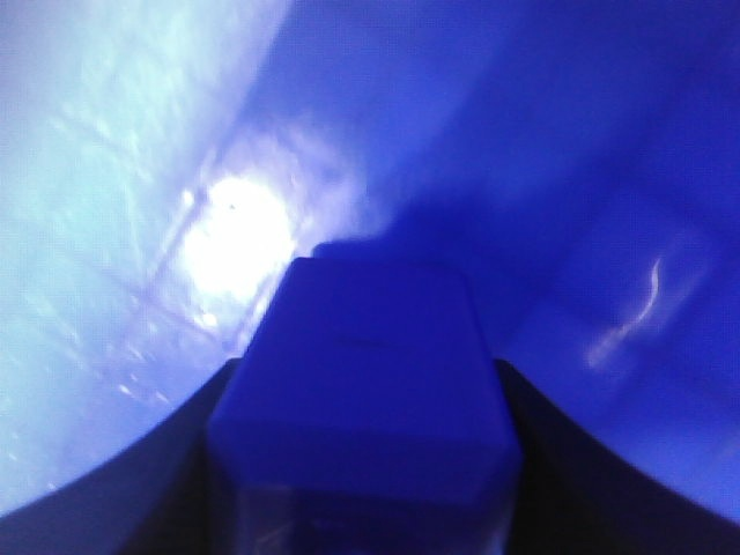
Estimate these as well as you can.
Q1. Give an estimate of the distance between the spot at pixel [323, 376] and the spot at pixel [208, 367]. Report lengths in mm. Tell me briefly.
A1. Around 89 mm, point to point.

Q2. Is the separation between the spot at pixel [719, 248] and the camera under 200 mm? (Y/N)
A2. Y

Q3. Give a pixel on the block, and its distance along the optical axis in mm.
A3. [364, 369], 93 mm

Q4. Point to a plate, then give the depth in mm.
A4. There isn't a plate in this view.

